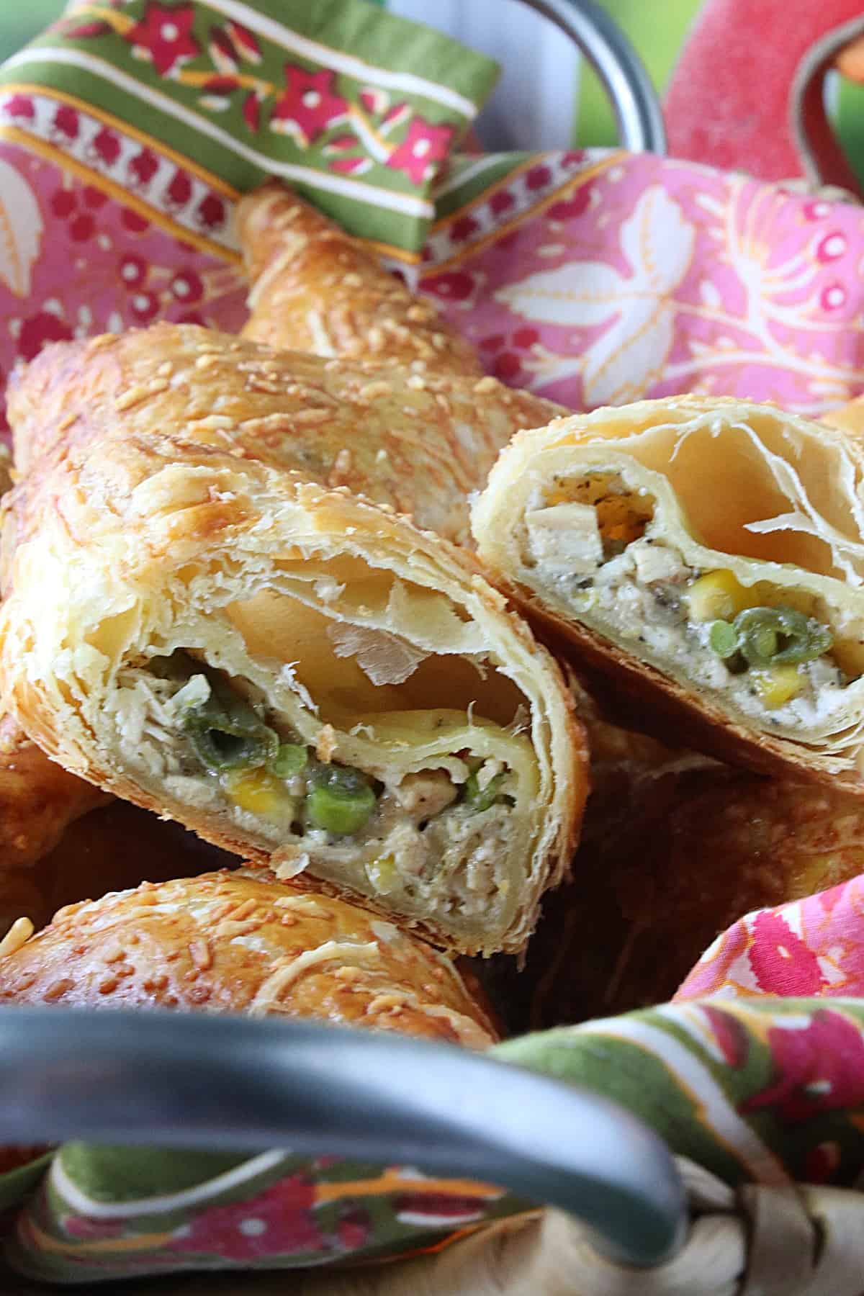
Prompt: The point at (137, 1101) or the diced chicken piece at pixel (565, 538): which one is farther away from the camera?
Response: the diced chicken piece at pixel (565, 538)

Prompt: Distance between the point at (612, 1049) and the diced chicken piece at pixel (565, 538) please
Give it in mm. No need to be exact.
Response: 90 mm

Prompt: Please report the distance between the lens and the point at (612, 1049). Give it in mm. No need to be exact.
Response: 198 mm

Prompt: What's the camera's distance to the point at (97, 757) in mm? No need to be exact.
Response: 257 mm

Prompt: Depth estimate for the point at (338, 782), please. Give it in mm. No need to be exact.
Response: 266 mm

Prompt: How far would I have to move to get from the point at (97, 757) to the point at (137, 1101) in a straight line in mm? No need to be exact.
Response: 95 mm

